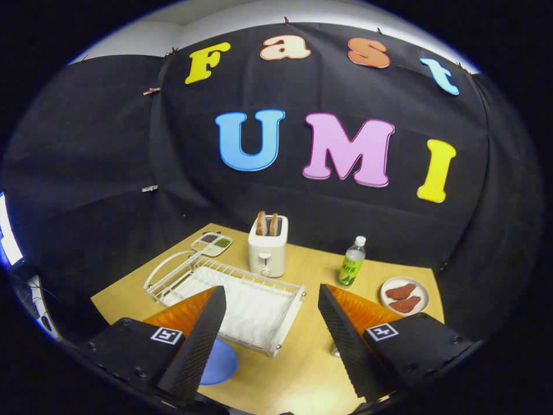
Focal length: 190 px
Question: Report the depth value at the white dish rack located at (x=245, y=300).
Answer: 49.1 cm

Question: Nearer to camera: the spot at pixel (x=171, y=339), or the spot at pixel (x=278, y=191)?
Answer: The spot at pixel (x=171, y=339)

Question: Is the spot at pixel (x=368, y=249) nearer than 60 cm to the camera or not?
Answer: No

Question: Depth reading at the spot at pixel (x=366, y=150)?
Answer: 65.0 cm

Question: Which of the spot at pixel (x=347, y=144) or the spot at pixel (x=165, y=189) is the shorter distance from the camera?
Answer: The spot at pixel (x=347, y=144)

Question: Quick one: depth of the spot at pixel (x=381, y=131)?
Answer: 59.7 cm

Question: Not the pixel distance, the real one: how far is the spot at pixel (x=171, y=339) from the white dish rack located at (x=245, y=300)?
Answer: 50.0 cm

